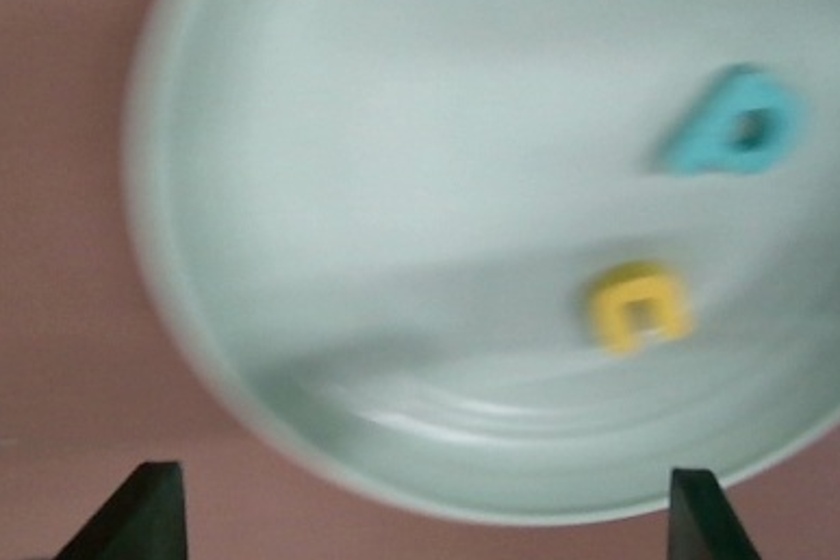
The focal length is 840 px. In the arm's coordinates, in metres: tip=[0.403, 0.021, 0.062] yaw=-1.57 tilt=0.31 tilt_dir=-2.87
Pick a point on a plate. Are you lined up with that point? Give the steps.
Plate: at (443, 37)
Going straight down, the gripper lands at: (424, 305)
Error right in the picture: about 0.007 m
Error up in the picture: about 0.073 m
Picture right, in the arm's axes = (cos(yaw), sin(yaw)) = (cos(-1.57), sin(-1.57)) = (0.001, -1.000)
Picture up, in the arm's axes = (-sin(yaw), cos(yaw)) = (1.000, 0.001)
Move = error right * picture right + error up * picture up = 0.007 * (0.001, -1.000) + 0.073 * (1.000, 0.001) = (0.073, -0.007) m
New position = tip + move = (0.403, 0.021) + (0.073, -0.007) = (0.476, 0.014) m
Distance to move = sqrt(0.073^2 + (-0.007)^2) = 0.073 m
Lined up (within 0.02 m)? 0.073 >= 0.02, so no
